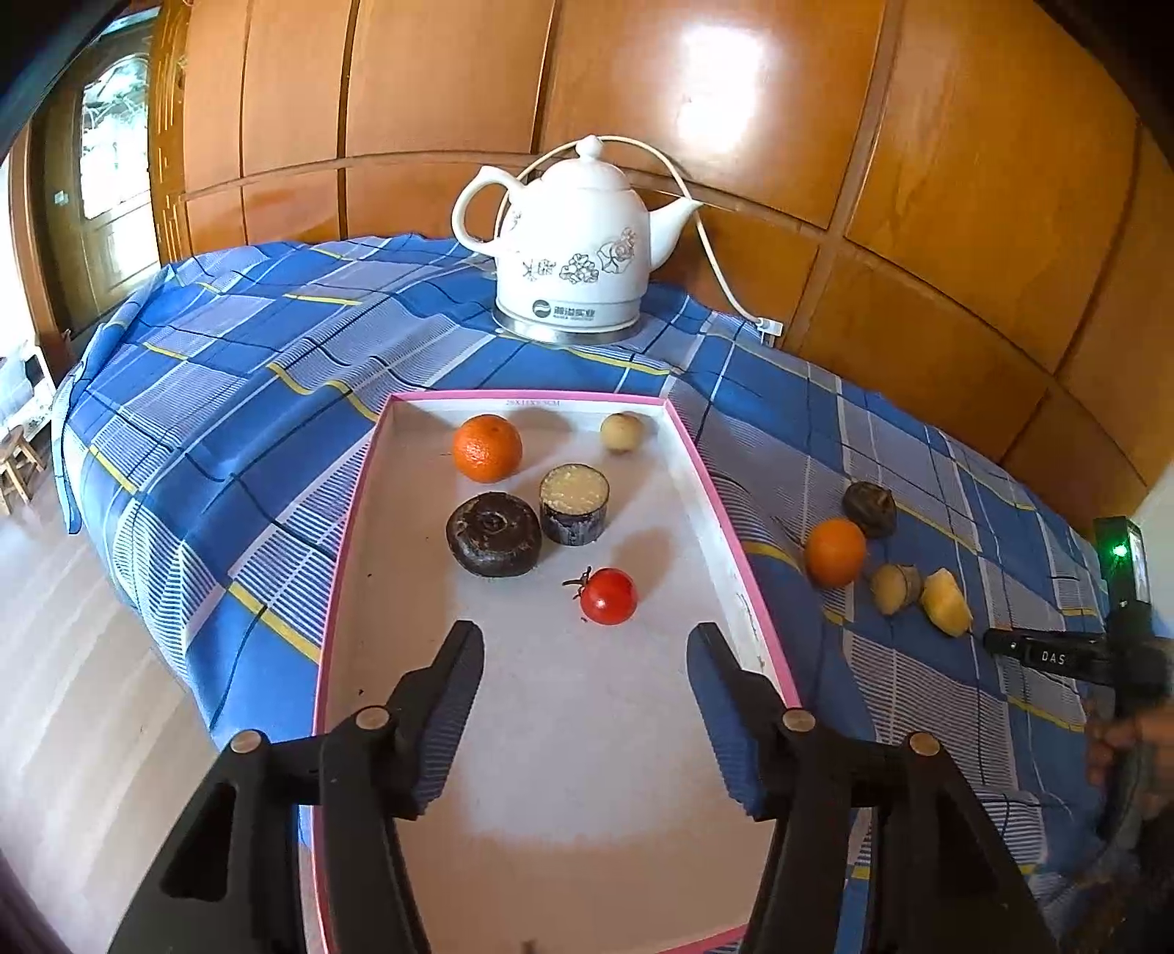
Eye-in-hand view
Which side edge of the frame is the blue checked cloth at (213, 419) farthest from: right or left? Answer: right
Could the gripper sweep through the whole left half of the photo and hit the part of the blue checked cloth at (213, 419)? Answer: yes
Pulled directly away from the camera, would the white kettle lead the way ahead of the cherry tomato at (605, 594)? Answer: yes
